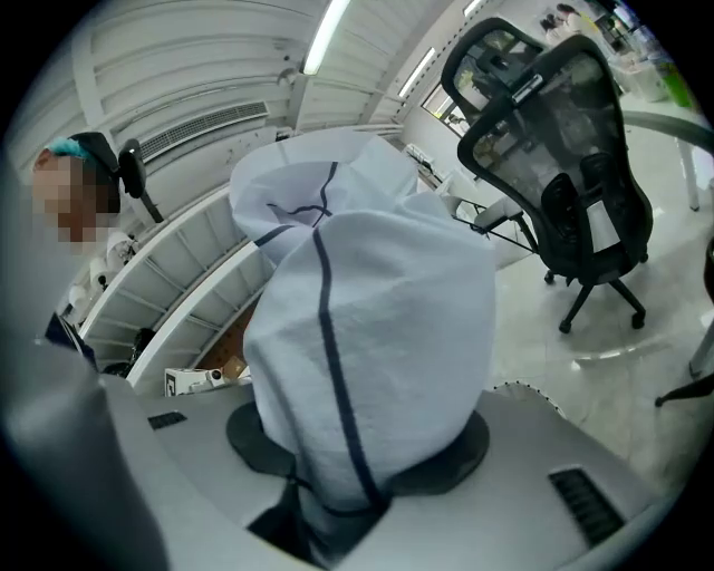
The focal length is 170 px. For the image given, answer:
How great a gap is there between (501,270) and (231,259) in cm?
186.3

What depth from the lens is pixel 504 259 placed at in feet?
3.990

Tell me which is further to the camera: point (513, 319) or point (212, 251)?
point (212, 251)

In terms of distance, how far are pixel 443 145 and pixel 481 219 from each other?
3.662m

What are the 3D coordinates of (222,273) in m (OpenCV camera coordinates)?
(-0.589, -0.053, 0.614)

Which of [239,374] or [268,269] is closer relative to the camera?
[239,374]

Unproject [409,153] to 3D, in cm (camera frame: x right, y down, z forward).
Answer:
(103.6, -268.7, 282.5)

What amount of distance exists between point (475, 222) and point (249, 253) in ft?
5.603

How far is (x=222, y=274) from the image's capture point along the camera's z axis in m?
0.613

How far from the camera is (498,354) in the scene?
0.795 metres

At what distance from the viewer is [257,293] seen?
1153 mm

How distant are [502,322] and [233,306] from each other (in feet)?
5.828

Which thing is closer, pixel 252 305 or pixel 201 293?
pixel 201 293

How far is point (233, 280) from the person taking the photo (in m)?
0.790

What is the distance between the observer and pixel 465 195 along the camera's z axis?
258.3 cm

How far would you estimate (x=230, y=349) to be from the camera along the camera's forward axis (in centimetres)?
101.1

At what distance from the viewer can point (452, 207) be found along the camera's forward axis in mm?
1290

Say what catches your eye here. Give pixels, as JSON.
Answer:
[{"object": "cloth", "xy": [357, 334]}]
